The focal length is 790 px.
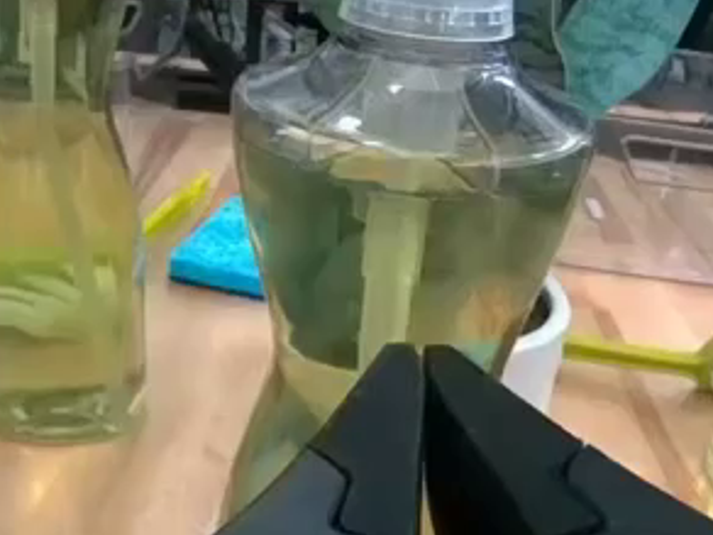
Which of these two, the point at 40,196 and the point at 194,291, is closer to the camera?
the point at 40,196

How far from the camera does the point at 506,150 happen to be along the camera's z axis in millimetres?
130

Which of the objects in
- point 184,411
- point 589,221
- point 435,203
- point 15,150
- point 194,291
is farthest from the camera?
point 589,221

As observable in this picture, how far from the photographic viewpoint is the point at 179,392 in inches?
14.60

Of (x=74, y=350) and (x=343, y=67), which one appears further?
(x=74, y=350)

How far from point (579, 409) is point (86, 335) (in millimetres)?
232

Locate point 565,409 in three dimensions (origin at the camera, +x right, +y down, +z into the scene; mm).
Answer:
(102, 69, 390)

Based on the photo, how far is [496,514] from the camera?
73 millimetres

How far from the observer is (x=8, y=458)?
0.32 metres

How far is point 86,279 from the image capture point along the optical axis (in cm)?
30.6

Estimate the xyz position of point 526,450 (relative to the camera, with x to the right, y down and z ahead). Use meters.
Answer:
(0.016, 0.017, 0.075)

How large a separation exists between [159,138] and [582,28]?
0.45 metres

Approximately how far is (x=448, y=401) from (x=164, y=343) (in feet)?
1.10

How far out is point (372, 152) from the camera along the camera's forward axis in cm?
12.7

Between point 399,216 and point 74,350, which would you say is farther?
point 74,350

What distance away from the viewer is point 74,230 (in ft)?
0.98

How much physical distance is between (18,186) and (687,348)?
35.4cm

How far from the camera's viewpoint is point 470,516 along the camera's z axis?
82 mm

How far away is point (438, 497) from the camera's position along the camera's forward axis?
9.4 centimetres

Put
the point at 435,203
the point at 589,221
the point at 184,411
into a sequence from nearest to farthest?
the point at 435,203, the point at 184,411, the point at 589,221

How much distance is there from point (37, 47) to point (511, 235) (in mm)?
204

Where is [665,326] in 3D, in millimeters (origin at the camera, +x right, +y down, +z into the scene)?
(181, 34, 468)
